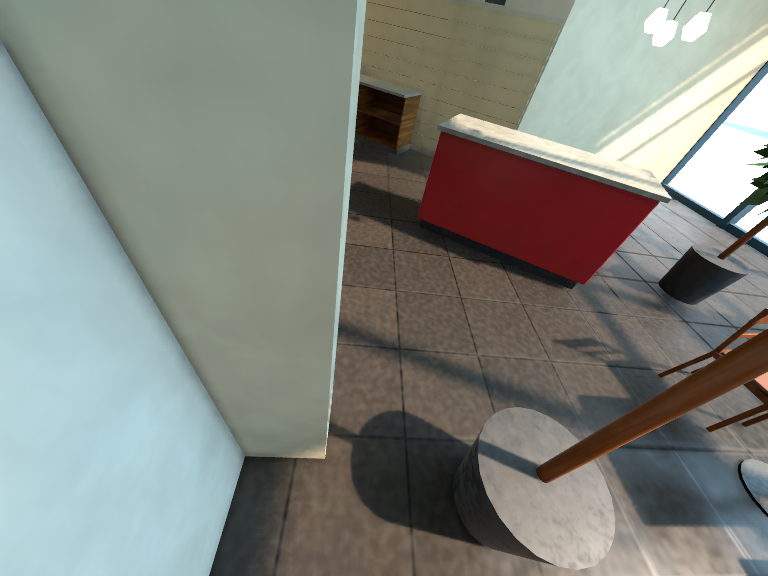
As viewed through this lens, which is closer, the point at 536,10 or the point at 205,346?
the point at 205,346

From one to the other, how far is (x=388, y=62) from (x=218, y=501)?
19.245ft

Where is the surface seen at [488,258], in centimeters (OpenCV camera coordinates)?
(114.7, -32.4, 308.2)

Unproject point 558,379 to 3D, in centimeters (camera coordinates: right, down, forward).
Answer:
(129.4, 67.9, 208.3)

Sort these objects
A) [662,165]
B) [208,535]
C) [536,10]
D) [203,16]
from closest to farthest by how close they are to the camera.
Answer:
1. [203,16]
2. [208,535]
3. [536,10]
4. [662,165]

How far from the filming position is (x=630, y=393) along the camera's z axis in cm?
210.1

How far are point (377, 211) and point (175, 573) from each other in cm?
317.6

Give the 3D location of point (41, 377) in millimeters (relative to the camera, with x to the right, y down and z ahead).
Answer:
(-496, 130, 407)

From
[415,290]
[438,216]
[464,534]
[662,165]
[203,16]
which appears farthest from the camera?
[662,165]

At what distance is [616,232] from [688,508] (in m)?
1.933

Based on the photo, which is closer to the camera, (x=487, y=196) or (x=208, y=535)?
(x=208, y=535)

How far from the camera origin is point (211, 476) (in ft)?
3.412

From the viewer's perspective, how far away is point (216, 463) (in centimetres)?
107.3

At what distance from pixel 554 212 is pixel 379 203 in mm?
1939

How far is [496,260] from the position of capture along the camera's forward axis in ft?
10.105

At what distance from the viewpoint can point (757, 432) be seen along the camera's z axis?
204.1 cm

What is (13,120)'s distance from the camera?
0.342 m

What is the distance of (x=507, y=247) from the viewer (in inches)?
115.10

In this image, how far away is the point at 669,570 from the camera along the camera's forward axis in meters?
1.378

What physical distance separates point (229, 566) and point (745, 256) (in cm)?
711.2

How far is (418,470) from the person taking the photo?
1.506 meters

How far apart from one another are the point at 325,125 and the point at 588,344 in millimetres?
2802
